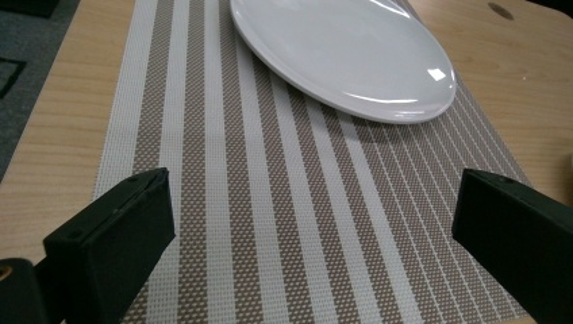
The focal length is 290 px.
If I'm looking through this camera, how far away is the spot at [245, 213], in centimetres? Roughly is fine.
14 cm

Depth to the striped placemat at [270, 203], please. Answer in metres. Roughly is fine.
0.15 m

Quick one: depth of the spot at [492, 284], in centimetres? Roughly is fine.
17 cm

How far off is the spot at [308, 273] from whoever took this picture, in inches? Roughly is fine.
5 in

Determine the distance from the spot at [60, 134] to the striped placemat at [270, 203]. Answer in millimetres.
107 mm

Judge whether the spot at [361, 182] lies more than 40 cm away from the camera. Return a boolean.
false

